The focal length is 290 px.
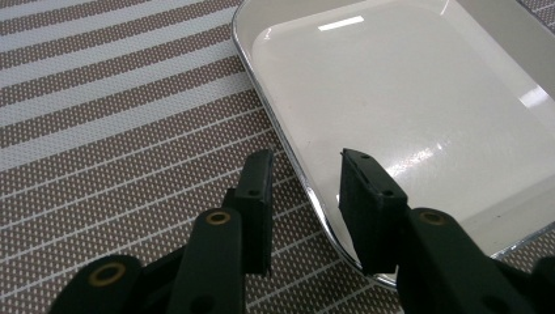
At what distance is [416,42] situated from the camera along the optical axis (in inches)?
6.22

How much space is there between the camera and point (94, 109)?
13.2 centimetres

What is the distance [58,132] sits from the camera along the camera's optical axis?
0.416 feet

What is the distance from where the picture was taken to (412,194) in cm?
12.1

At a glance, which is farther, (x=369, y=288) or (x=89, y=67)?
(x=89, y=67)

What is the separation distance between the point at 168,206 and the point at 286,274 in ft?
0.177

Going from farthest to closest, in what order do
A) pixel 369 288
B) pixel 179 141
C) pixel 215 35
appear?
pixel 215 35 > pixel 179 141 > pixel 369 288

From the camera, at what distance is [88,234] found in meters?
0.109

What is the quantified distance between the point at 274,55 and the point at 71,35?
4.28 inches

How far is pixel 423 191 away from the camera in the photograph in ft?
0.398

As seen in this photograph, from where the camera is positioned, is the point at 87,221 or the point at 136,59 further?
the point at 136,59

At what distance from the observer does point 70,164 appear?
12.1cm

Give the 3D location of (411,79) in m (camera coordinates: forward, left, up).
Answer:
(0.147, -0.069, 0.041)

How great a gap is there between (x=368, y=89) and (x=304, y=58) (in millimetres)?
37

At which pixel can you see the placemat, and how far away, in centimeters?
(98,131), 12.8 centimeters

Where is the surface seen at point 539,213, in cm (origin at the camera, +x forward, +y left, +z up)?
(12.0, -11.1, -2.4)

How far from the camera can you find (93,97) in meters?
0.135

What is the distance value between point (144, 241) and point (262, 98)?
0.242 feet
